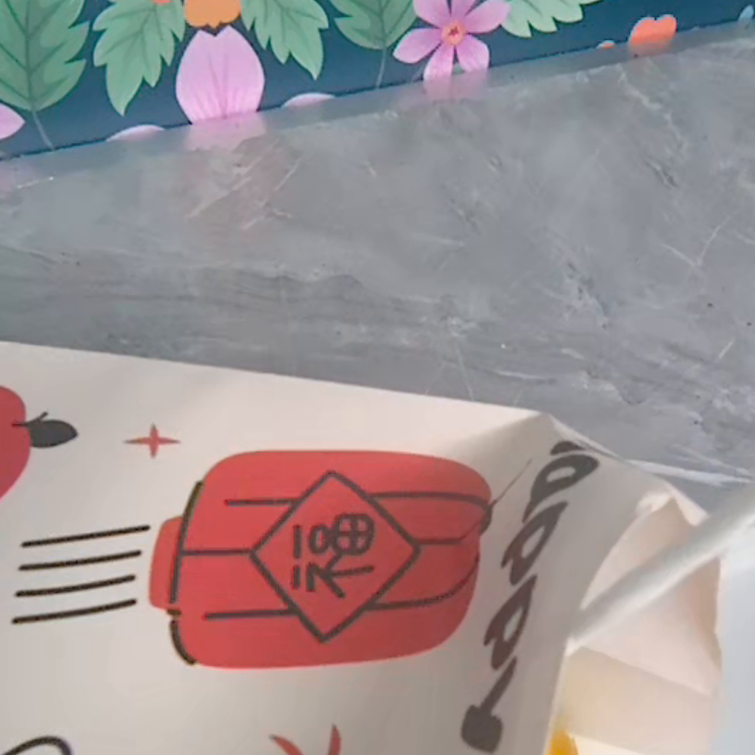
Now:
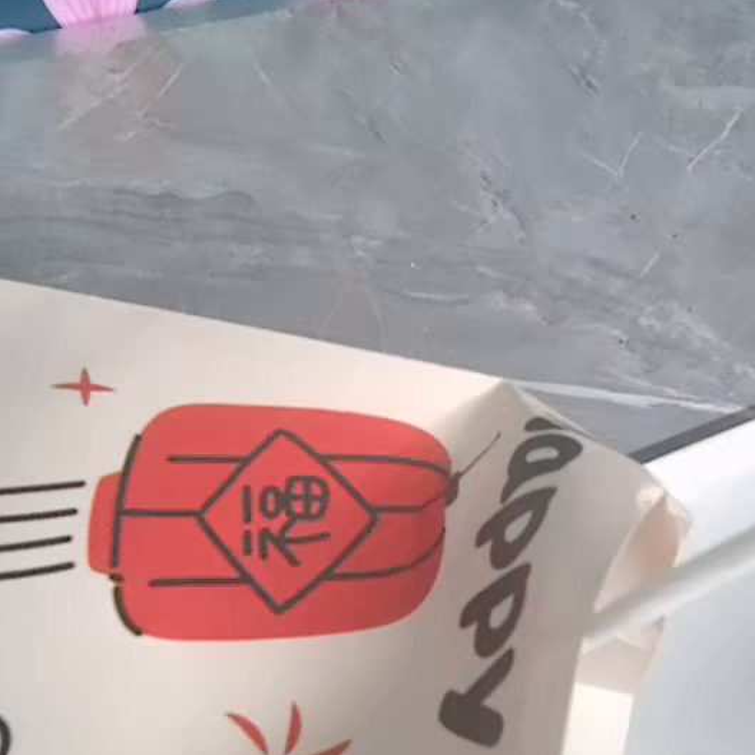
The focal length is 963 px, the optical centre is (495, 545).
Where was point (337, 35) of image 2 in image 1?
[438, 133]
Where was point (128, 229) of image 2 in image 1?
[248, 308]
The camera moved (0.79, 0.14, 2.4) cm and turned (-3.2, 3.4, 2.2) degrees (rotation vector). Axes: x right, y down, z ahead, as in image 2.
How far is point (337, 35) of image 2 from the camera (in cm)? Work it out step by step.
Same point in image 1: (438, 133)
Lens distortion: small, but non-square pixels can throw off triangulation
Estimated depth ~ 42.2 cm
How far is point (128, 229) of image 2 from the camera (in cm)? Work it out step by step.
Same point in image 1: (248, 308)
Lens distortion: small, but non-square pixels can throw off triangulation
Estimated depth ~ 35.6 cm
